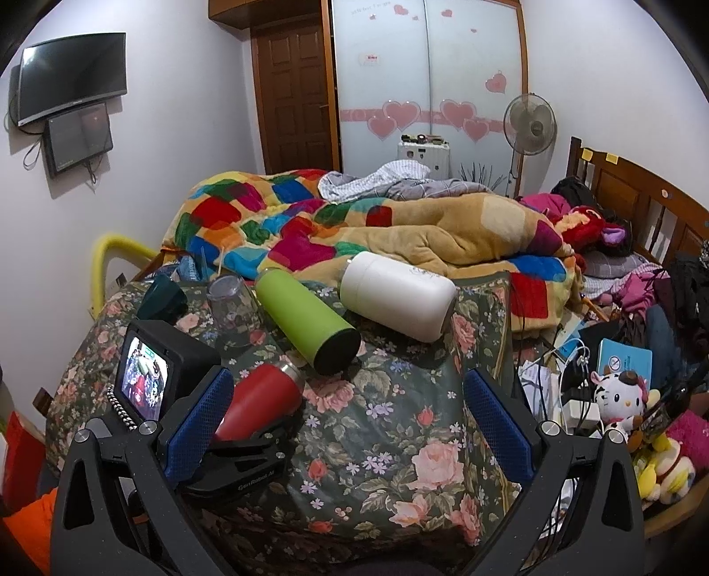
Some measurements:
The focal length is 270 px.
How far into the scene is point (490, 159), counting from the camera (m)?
1.77
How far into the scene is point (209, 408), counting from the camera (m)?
0.09
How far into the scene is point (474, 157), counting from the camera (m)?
1.79
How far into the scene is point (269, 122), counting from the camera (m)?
2.38
